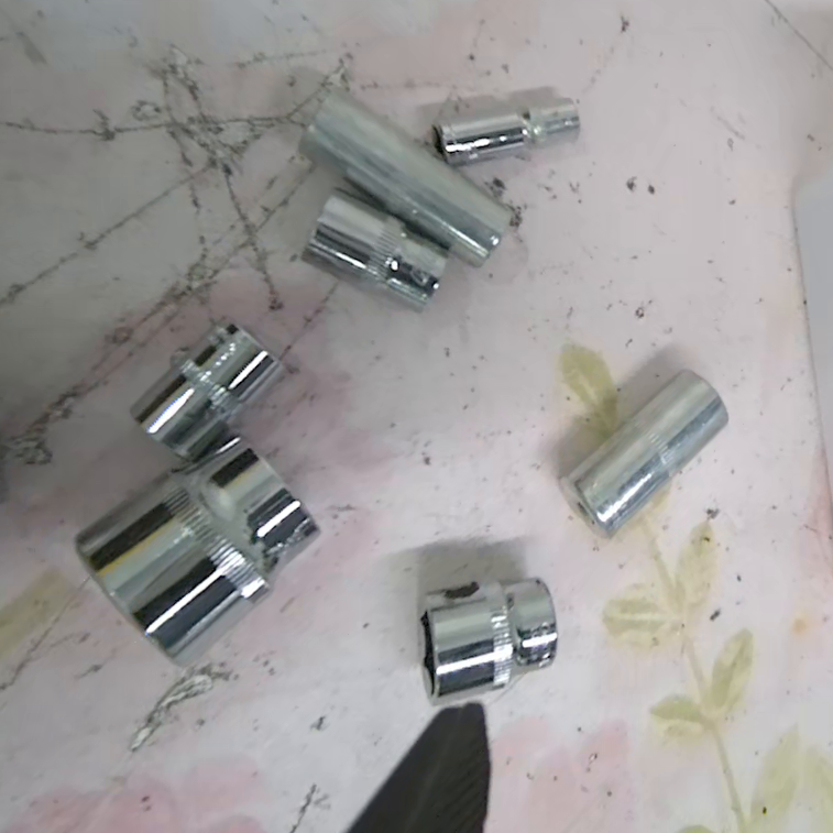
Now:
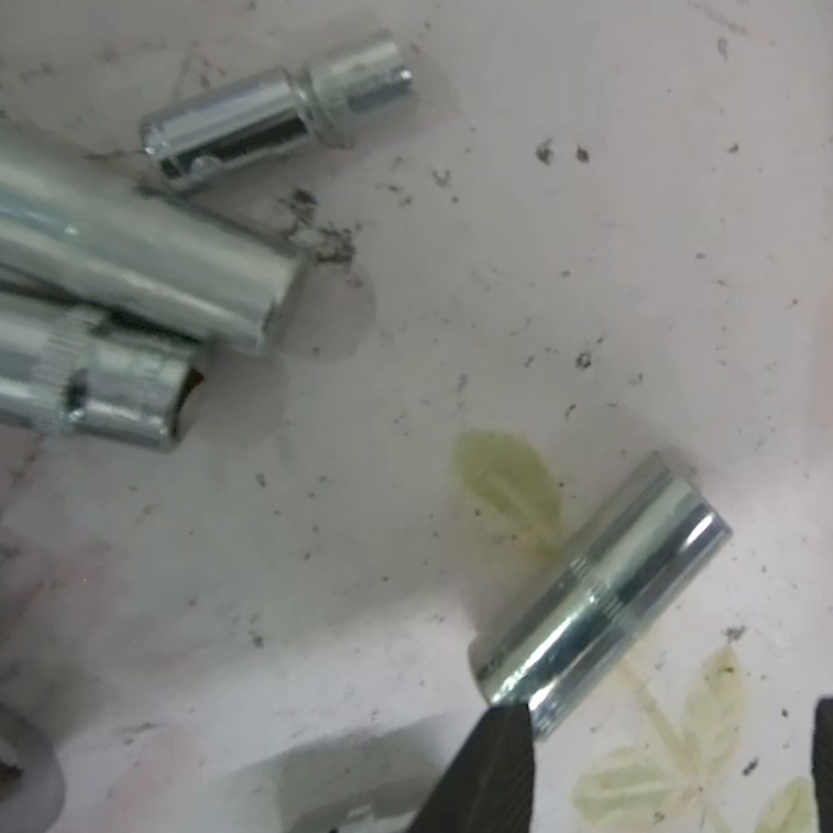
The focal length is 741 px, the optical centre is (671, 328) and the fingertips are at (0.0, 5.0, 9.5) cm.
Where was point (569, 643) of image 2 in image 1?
[637, 470]
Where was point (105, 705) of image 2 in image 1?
[325, 487]
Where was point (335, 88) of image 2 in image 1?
[541, 123]
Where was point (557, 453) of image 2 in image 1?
[618, 369]
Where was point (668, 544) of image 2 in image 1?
[700, 416]
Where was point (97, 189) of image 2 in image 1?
[418, 154]
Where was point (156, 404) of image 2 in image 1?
[429, 279]
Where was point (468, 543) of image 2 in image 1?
[560, 418]
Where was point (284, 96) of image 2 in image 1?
[514, 121]
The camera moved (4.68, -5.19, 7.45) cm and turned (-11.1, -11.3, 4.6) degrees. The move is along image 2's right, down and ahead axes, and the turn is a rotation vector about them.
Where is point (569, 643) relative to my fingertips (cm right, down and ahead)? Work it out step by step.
Same point in image 1: (637, 470)
Lens distortion: small
Corrected for the turn = (637, 470) rotated by (11.1, 11.3, -4.6) degrees = (789, 322)
Parallax in y = 322 − 643 = -321 px
Pixels from centre = 322 − 328 = -6 px
Depth = (focal length × move down − pixels from centre × move ahead) / parallax = (741 × (-5.19) − (-6) × 7.45) / (-321) = (-3845.79 − (-44.7)) / (-321) = -3801.09 / (-321) = 11.8 cm
Right of the camera ≈ -1.6 cm
Down from the camera ≈ 4.7 cm
Offset = (right, down, depth) − fingertips = (-1.6, 4.7, 11.8) − (0.0, 5.0, 9.5) = (-1.6, -0.3, 2.3) cm
Between the fingers? no
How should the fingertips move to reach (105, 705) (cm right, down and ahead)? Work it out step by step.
Same point in image 1: (325, 487)
Lens distortion: small
Corrected for the turn = (325, 487) rotated by (11.1, 11.3, -4.6) degrees = (503, 354)
Parallax in x = 503 − 105 = 398 px
Pixels from centre = 503 − 671 = -168 px
Depth = (focal length × move right − pixels from centre × move ahead) / parallax = (741 × 4.68 − (-168) × 7.45) / 398 = (3467.88 − (-1251.6)) / 398 = 4719.48 / 398 = 11.9 cm
Right of the camera ≈ -9.1 cm
Down from the camera ≈ 5.7 cm
Offset = (right, down, depth) − fingertips = (-9.1, 5.7, 11.9) − (0.0, 5.0, 9.5) = (-9.1, 0.7, 2.4) cm
Between the fingers? no
